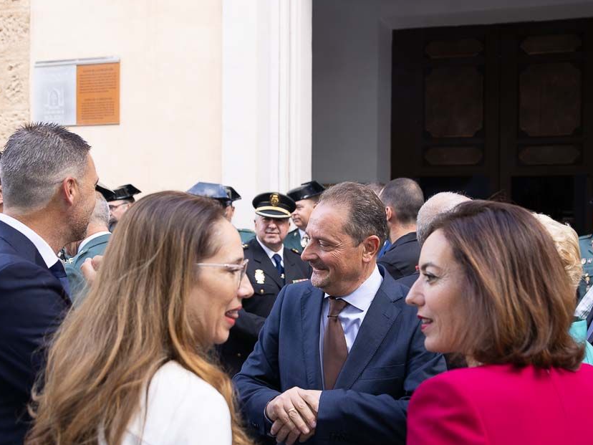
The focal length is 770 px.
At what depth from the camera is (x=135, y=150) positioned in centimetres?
715

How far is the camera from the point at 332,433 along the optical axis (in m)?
2.36

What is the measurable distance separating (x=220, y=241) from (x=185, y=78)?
216 inches

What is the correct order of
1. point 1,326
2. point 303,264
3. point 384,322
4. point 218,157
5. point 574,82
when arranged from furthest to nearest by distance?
point 574,82 → point 218,157 → point 303,264 → point 384,322 → point 1,326

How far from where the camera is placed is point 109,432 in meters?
1.48

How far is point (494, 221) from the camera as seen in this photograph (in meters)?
1.71

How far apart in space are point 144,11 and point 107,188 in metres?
1.64

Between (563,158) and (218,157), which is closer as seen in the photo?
(218,157)

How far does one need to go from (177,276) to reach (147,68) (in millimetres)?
5763

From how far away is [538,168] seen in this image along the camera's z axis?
965 cm

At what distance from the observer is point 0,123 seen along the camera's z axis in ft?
24.9

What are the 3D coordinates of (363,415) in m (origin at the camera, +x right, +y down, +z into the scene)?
(0.20, 0.58, 2.32)

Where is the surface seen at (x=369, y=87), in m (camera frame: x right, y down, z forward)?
(0.95, -1.76, 10.14)

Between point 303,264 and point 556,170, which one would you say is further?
point 556,170

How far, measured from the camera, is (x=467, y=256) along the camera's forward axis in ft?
5.48

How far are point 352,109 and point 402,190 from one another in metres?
5.68

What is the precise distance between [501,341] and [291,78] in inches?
221

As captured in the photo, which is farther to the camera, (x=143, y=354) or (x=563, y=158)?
(x=563, y=158)

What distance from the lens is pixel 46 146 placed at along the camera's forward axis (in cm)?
249

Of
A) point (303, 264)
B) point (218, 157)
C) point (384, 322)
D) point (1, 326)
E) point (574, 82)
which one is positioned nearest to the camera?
point (1, 326)

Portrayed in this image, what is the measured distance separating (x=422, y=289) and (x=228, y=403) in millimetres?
516

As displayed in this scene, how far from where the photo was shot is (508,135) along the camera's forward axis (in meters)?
9.69

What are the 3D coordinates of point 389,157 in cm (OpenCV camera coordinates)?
(123, -86, 1021)
